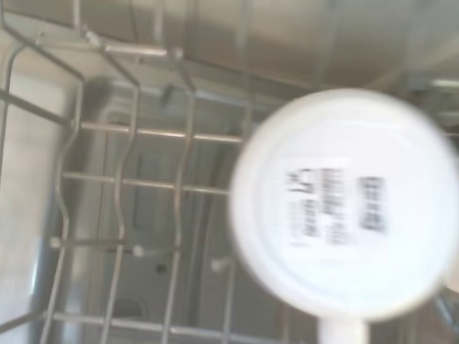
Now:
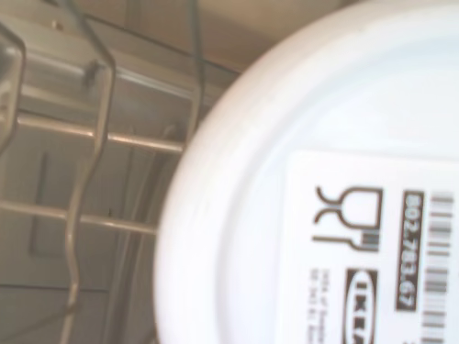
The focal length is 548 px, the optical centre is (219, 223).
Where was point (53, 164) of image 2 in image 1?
[146, 161]
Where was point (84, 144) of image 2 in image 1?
[167, 145]
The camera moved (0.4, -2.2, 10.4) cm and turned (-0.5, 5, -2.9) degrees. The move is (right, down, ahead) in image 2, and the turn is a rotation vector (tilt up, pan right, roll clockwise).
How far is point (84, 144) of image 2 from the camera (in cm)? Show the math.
Match in image 1: (167, 145)
Lens distortion: small
Without the rotation = (167, 145) rotated by (0.5, -5, 2.9) degrees = (122, 135)
Parallax in x = 122 − 84 = 38 px
Pixels from centre = 122 − 219 = -97 px
Depth = (focal length × move right − pixels from centre × move ahead) ÷ parallax = (548 × 0.4 − (-97) × 10.4) ÷ 38 = (219.2 − (-1008.8)) ÷ 38 = 1228 ÷ 38 = 32.3 cm
